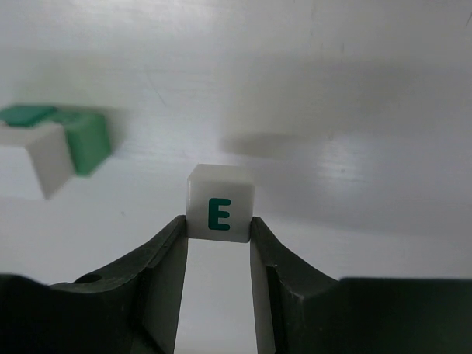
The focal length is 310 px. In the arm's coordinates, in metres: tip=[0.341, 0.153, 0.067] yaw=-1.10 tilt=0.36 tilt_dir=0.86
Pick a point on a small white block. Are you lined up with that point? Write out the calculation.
Small white block: pixel (20, 162)
Spot straight below the gripper: (218, 223)
Error right in the picture ≈ -0.091 m
Error up in the picture ≈ 0.029 m
Picture right, in the arm's axes = (cos(yaw), sin(yaw)) = (cos(-1.10), sin(-1.10)) = (0.454, -0.891)
Picture up, in the arm's axes = (-sin(yaw), cos(yaw)) = (0.891, 0.454)
Move = error right · picture right + error up · picture up = -0.091 · (0.454, -0.891) + 0.029 · (0.891, 0.454) = (-0.015, 0.094) m
New position = tip + move = (0.341, 0.153) + (-0.015, 0.094) = (0.326, 0.247) m
Distance to move = √((-0.015)² + 0.094²) = 0.095 m
Lined up (within 0.02 m)? 0.095 ≥ 0.02, so no
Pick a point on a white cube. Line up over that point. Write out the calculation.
White cube: pixel (220, 190)
Spot straight below the gripper: (218, 223)
Error right in the picture ≈ 0.003 m
Error up in the picture ≈ 0.023 m
Picture right, in the arm's axes = (cos(yaw), sin(yaw)) = (cos(-1.10), sin(-1.10)) = (0.454, -0.891)
Picture up, in the arm's axes = (-sin(yaw), cos(yaw)) = (0.891, 0.454)
Move = error right · picture right + error up · picture up = 0.003 · (0.454, -0.891) + 0.023 · (0.891, 0.454) = (0.022, 0.008) m
New position = tip + move = (0.341, 0.153) + (0.022, 0.008) = (0.363, 0.161) m
Distance to move = √(0.022² + 0.008²) = 0.023 m
Lined up before moving (within 0.02 m)? 0.023 ≥ 0.02, so no
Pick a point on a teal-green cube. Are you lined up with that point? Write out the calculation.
Teal-green cube: pixel (86, 131)
Spot straight below the gripper: (218, 223)
Error right in the picture ≈ -0.081 m
Error up in the picture ≈ 0.030 m
Picture right, in the arm's axes = (cos(yaw), sin(yaw)) = (cos(-1.10), sin(-1.10)) = (0.454, -0.891)
Picture up, in the arm's axes = (-sin(yaw), cos(yaw)) = (0.891, 0.454)
Move = error right · picture right + error up · picture up = -0.081 · (0.454, -0.891) + 0.030 · (0.891, 0.454) = (-0.010, 0.086) m
New position = tip + move = (0.341, 0.153) + (-0.010, 0.086) = (0.331, 0.239) m
Distance to move = √((-0.010)² + 0.086²) = 0.087 m
Lined up (within 0.02 m)? 0.087 ≥ 0.02, so no
